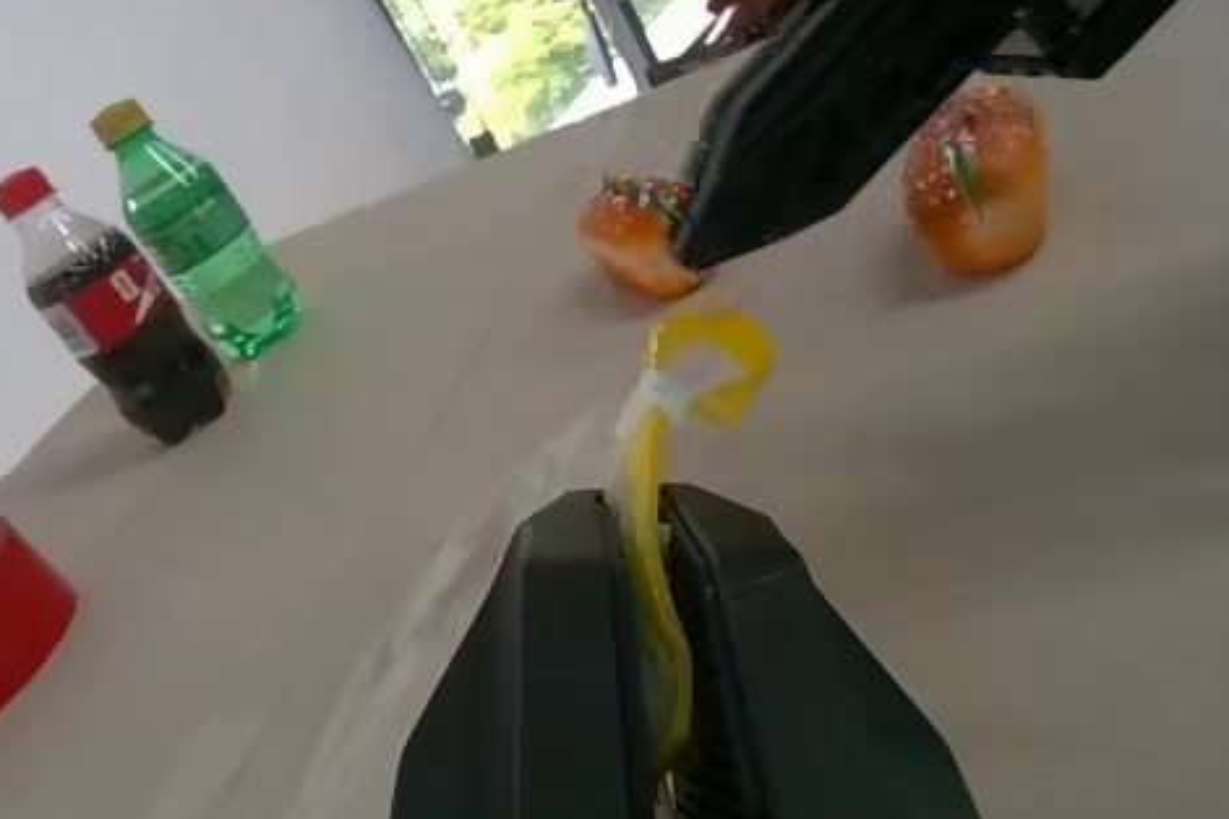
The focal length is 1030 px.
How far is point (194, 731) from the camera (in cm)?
33.2
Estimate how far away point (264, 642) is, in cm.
35.4
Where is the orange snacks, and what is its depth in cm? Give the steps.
Pixel: (977, 170)
Edge pixels: (898, 182), (1044, 176)
Size in the image = √((1044 - 898)² + (182 - 176)²) = 146 px
Actual size ≈ 4.0 cm
Distance = focal length · actual size / size in the image = 1030 · 4.0 / 146 = 28.2 cm
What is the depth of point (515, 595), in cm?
7.4
